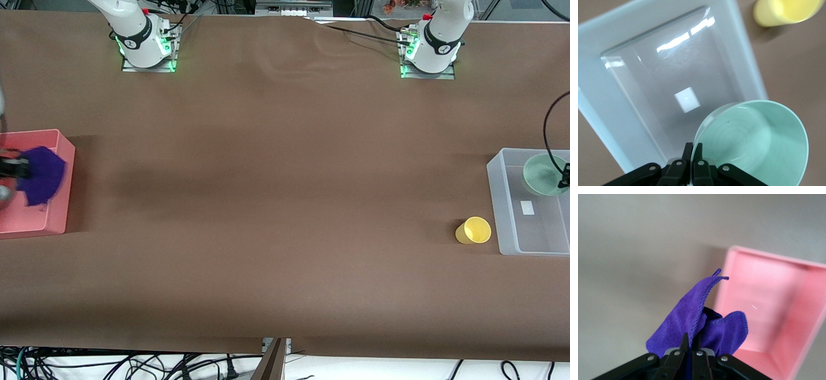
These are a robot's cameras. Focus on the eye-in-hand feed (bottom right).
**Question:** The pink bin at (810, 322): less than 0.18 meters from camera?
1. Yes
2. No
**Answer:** 2

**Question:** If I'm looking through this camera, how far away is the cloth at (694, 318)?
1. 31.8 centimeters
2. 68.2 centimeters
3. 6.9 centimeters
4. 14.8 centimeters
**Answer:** 4

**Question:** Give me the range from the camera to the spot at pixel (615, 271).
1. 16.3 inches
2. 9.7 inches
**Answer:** 1

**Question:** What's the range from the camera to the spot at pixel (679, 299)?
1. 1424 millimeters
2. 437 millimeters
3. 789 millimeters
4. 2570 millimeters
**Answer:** 2

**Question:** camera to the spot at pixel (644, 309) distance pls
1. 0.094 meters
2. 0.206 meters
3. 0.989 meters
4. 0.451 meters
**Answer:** 4

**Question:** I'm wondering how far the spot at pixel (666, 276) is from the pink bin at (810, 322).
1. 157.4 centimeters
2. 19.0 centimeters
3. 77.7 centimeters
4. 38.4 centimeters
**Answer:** 4

